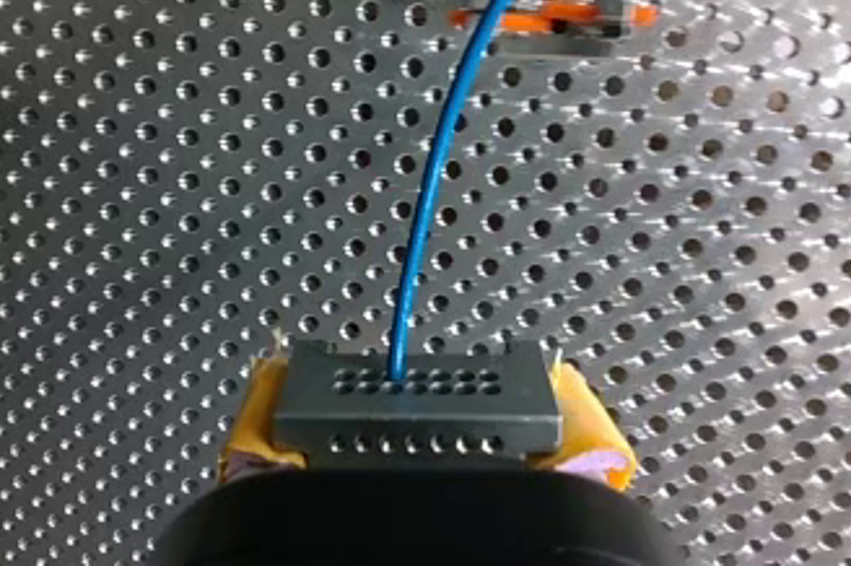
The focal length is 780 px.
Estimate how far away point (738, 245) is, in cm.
31.3
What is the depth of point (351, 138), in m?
0.34
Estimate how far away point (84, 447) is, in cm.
41.3
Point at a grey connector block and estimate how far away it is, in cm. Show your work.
Pixel: (468, 416)
Opposite edges: (281, 403), (556, 403)
Apparent size = 556 - 281 = 275 px
Real size ~ 4.0 cm
Distance from the camera = focal length * real size / apparent size = 780 * 4.0 / 275 = 11.3 cm
